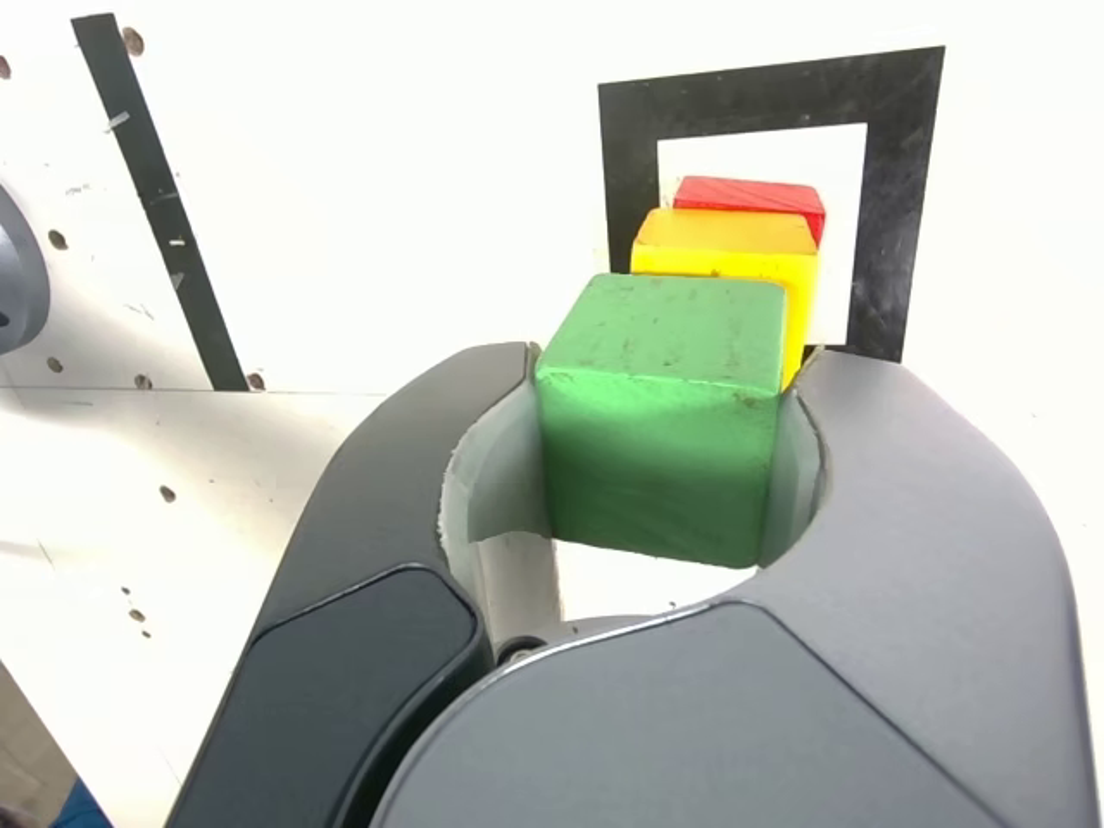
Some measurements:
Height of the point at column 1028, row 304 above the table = 0.0 cm
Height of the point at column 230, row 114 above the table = 0.0 cm
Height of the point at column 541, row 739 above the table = 19.6 cm
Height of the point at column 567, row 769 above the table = 19.8 cm
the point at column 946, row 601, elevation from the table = 17.7 cm
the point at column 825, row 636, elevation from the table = 18.3 cm
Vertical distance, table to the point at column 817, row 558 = 17.4 cm
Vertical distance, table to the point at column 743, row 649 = 18.6 cm
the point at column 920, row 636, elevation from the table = 18.2 cm
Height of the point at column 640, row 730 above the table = 19.4 cm
